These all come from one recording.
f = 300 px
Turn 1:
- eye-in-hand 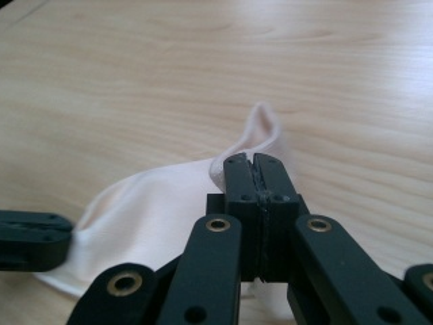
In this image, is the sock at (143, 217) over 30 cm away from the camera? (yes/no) no
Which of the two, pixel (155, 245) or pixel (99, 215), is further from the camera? Pixel (99, 215) sits farther back.
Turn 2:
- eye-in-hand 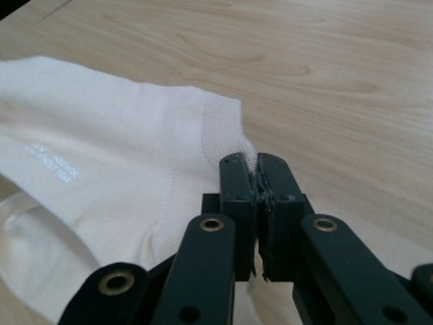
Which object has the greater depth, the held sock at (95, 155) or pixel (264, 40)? Looks like pixel (264, 40).
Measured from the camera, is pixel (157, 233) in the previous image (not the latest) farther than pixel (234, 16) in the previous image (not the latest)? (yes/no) no
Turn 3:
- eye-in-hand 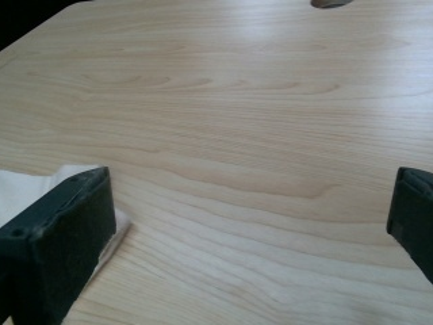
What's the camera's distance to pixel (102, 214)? It's about 8.4 cm away.
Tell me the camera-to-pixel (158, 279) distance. It's about 16.4 cm away.
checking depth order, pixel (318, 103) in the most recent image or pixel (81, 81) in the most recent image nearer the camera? Pixel (318, 103) in the most recent image is closer.
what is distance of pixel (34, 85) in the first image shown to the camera Somewhere near 28.3 cm.
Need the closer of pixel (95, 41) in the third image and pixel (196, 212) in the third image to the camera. Pixel (196, 212) in the third image is nearer.
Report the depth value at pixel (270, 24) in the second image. About 26.2 cm from the camera.
